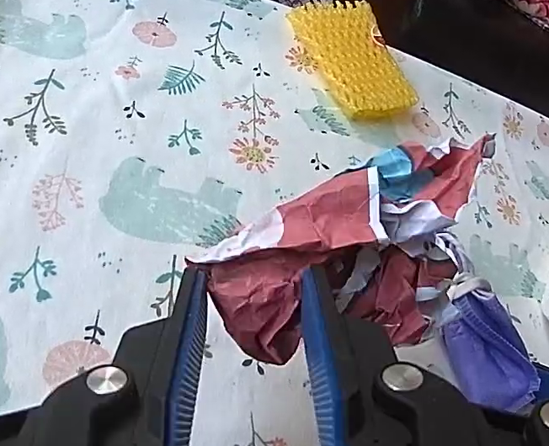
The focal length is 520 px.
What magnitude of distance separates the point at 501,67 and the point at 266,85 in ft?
2.945

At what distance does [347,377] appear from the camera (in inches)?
3.31

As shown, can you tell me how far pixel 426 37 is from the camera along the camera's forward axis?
931mm

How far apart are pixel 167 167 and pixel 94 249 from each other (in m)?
0.052

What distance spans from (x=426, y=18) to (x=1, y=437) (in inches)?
39.05

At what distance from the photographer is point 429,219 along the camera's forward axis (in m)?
0.128

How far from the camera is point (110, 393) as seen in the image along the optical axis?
7.5 centimetres

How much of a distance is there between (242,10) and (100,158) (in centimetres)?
14.5

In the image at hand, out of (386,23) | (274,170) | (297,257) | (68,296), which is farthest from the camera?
(386,23)

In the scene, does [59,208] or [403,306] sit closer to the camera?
[403,306]

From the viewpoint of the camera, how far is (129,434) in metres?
0.072

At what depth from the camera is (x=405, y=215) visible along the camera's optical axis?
130mm

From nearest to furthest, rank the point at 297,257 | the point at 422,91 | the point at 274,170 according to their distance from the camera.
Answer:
1. the point at 297,257
2. the point at 274,170
3. the point at 422,91

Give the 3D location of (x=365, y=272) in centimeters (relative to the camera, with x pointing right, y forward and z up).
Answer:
(2.5, 14.0, -1.4)

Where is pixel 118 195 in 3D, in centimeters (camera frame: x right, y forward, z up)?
(-5.9, 19.0, 1.0)

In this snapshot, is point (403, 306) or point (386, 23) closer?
point (403, 306)

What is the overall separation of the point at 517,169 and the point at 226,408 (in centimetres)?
27.8

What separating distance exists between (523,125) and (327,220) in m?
0.313

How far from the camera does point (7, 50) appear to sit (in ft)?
0.667

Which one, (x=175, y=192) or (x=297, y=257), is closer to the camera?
(x=297, y=257)

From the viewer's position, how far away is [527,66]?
996mm

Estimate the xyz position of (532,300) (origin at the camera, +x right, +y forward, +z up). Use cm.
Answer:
(14.4, 26.5, -4.7)

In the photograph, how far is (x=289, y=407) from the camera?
17.1 centimetres
